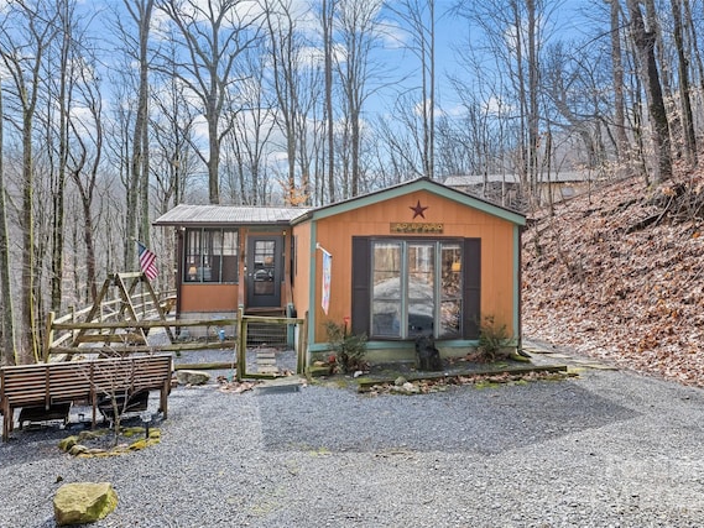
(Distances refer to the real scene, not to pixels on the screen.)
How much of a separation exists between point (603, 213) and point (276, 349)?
419 inches

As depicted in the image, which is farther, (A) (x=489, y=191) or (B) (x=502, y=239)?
(A) (x=489, y=191)

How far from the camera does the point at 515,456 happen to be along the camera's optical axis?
4.24 meters

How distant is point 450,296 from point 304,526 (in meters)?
5.35

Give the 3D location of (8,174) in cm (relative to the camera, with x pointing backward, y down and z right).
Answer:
(-1499, -299, -1153)

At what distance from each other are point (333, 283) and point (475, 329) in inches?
103

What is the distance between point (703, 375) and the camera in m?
6.83

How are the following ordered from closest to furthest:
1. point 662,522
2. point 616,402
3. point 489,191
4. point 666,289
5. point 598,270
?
point 662,522 < point 616,402 < point 666,289 < point 598,270 < point 489,191

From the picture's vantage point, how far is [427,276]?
7.84 meters

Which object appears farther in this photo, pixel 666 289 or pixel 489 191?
pixel 489 191

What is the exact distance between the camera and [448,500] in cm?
347

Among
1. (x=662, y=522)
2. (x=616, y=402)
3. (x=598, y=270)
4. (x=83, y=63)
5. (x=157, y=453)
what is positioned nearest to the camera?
(x=662, y=522)

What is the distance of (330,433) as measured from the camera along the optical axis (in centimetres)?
495

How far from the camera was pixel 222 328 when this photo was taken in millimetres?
11534

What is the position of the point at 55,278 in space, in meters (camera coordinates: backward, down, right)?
(-15.29, 0.50, -10.12)

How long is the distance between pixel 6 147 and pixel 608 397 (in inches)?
835

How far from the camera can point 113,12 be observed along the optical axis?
18187 mm

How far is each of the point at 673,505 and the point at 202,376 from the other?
6.17m

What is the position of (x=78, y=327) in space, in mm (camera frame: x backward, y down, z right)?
(-7531, 1056, -4582)

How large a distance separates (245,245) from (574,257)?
9140 mm

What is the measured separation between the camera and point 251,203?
94.5 ft

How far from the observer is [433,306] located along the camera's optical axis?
25.8 ft
